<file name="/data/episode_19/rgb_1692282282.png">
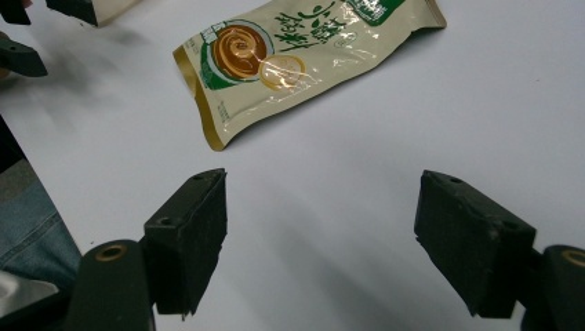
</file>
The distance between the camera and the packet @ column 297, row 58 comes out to 19.6 cm.
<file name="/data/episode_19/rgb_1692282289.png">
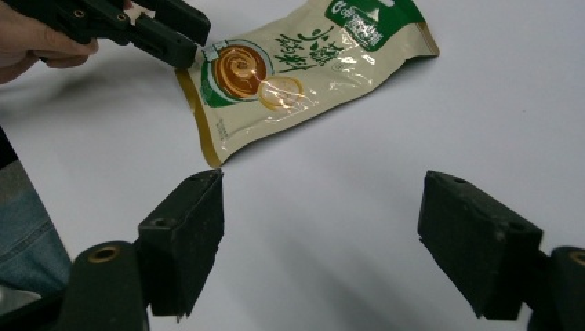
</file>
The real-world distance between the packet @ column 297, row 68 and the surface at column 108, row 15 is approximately 12.3 cm.
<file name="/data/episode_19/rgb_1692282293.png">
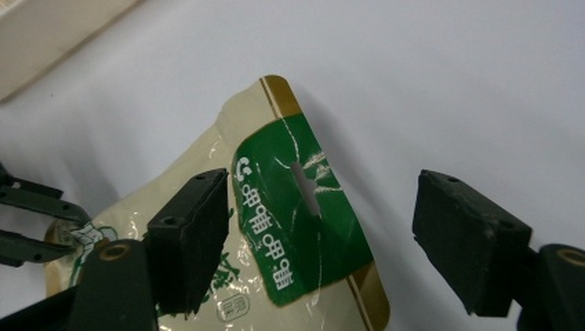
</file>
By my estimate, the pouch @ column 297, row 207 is 13.2 cm from the camera.
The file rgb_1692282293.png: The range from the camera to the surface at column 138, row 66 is 23.7 cm.
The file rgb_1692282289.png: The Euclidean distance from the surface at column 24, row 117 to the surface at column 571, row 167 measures 40.6 cm.
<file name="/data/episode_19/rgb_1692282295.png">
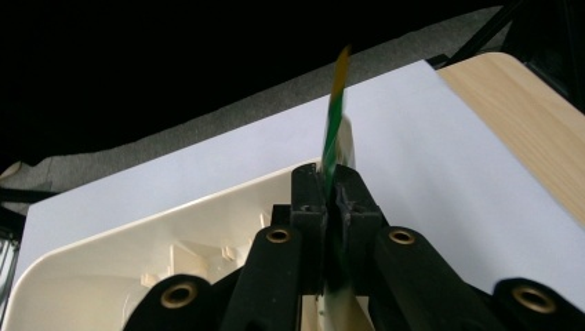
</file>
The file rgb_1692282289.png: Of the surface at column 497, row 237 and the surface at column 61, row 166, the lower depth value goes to the surface at column 497, row 237.
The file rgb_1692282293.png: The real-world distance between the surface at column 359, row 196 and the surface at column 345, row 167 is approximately 1.8 cm.
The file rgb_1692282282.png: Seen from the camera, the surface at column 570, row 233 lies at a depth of 11.4 cm.
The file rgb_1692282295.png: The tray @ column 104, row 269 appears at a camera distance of 23.4 cm.
